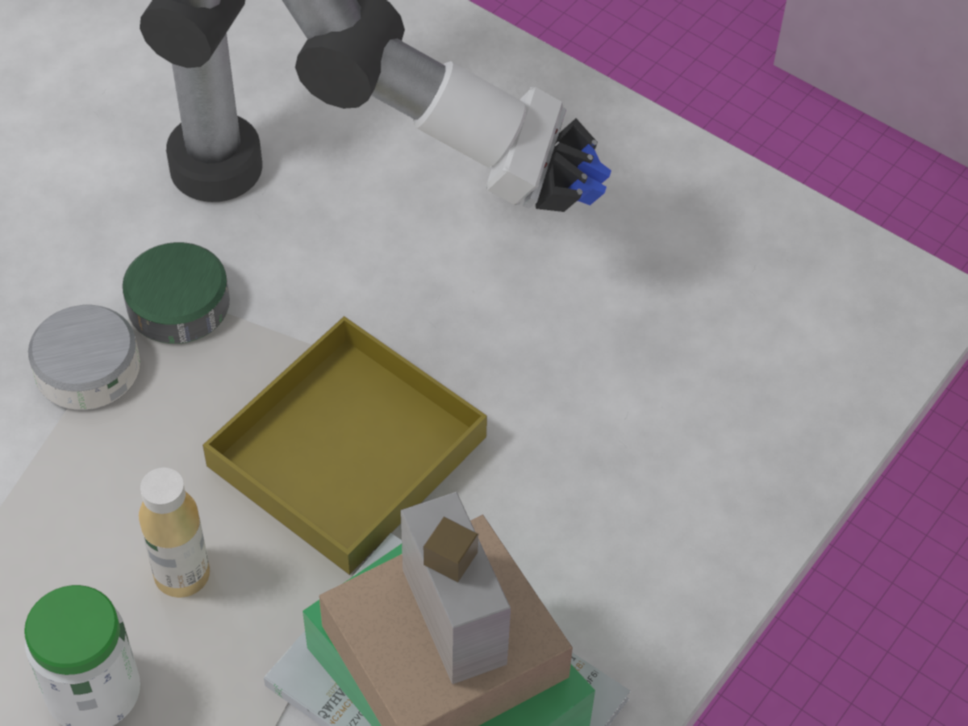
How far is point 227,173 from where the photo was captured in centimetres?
160.6

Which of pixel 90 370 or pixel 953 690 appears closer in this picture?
pixel 90 370

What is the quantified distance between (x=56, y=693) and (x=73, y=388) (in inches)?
10.98

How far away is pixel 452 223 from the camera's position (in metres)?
1.623

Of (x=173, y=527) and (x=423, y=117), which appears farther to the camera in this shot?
(x=423, y=117)

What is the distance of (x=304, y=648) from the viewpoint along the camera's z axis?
4.488ft

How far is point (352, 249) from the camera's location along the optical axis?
1.605m

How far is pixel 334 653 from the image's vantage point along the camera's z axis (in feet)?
4.302

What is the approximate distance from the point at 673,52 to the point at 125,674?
1940 millimetres

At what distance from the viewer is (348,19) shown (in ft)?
4.563

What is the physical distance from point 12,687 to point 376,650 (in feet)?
0.965

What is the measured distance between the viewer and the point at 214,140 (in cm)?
158.9

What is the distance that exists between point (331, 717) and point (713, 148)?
64.2cm

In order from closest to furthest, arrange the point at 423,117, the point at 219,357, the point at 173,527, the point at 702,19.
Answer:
the point at 173,527, the point at 423,117, the point at 219,357, the point at 702,19

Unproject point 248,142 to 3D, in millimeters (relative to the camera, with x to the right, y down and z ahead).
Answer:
(-204, -191, 1626)

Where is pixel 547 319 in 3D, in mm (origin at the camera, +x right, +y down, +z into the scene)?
(53, -36, 1566)

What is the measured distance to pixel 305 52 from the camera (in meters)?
1.393
